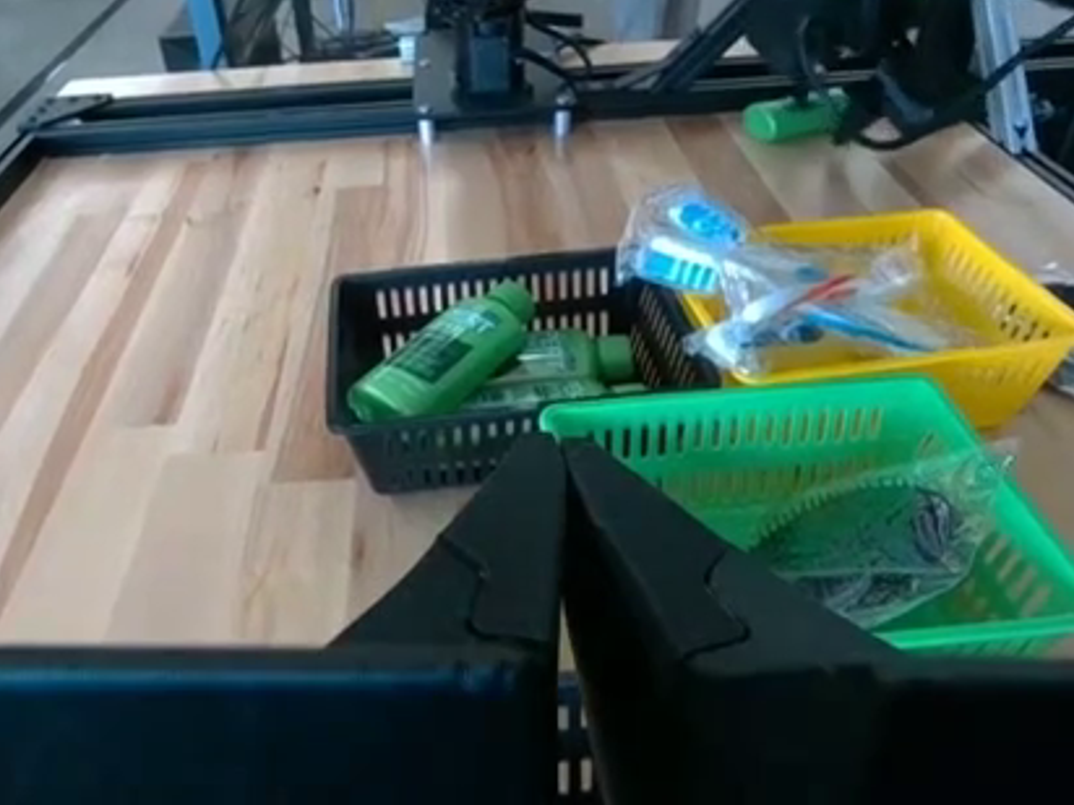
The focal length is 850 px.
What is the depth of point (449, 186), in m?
0.606
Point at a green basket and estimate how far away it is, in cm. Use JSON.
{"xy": [731, 449], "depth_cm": 33.5}
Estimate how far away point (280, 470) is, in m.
0.384
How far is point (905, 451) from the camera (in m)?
0.331
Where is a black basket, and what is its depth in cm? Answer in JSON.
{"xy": [441, 451], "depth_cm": 35.1}
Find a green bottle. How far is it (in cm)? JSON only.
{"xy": [470, 337], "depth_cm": 36.7}
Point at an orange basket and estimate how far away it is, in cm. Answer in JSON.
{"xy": [991, 373], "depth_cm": 35.1}
